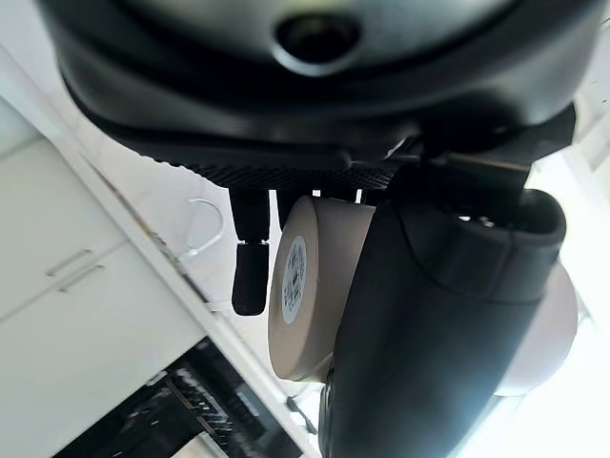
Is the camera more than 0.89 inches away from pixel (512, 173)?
Yes.
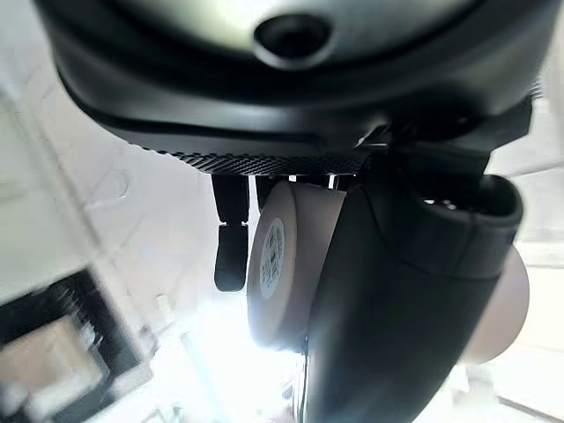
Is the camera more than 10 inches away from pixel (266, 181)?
No.
